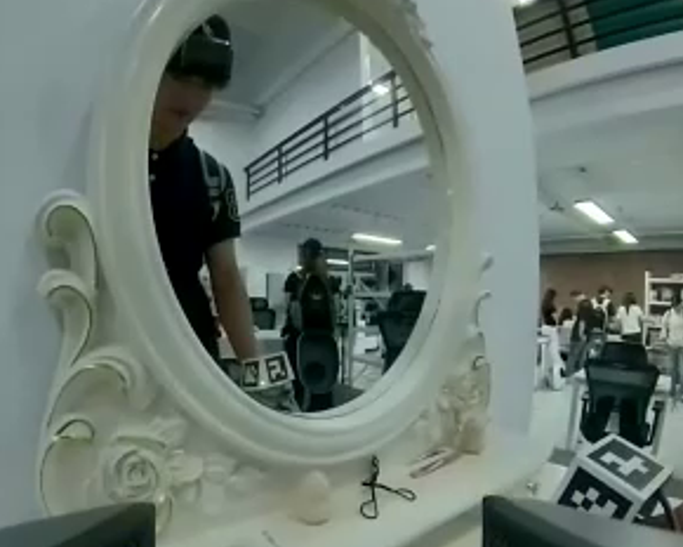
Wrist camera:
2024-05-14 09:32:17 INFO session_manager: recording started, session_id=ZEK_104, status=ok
the depth at the eyelash curler at (375, 486)? Answer: Seen from the camera, the eyelash curler at (375, 486) lies at a depth of 39.7 centimetres.
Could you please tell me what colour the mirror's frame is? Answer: The mirror's frame is cream white.
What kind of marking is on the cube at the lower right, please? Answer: Black and white square marker patterns.
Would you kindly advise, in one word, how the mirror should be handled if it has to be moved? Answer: Carefully
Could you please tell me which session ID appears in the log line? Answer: The session ID in the log line is ZEK_104.
How far from the point at (107, 446) is the eyelash curler at (375, 486)? Answer: The estimated distance from the point at (107, 446) to the eyelash curler at (375, 486) is 31.6 centimetres.
